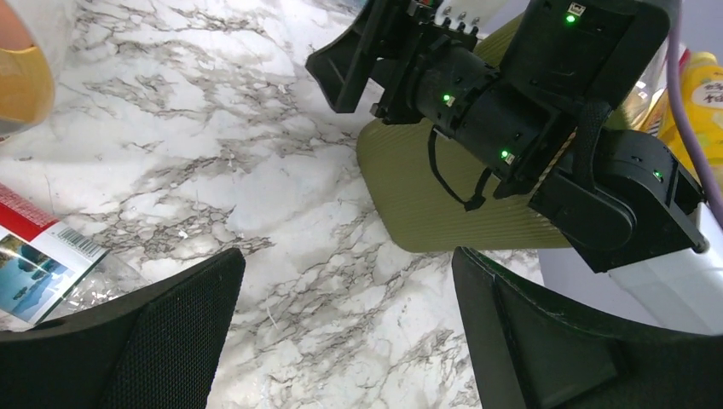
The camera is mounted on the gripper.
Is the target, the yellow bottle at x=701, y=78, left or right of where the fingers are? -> Right.
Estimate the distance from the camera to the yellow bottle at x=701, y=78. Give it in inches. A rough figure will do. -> 14 inches.
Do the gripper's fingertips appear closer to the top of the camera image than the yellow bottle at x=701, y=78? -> No.
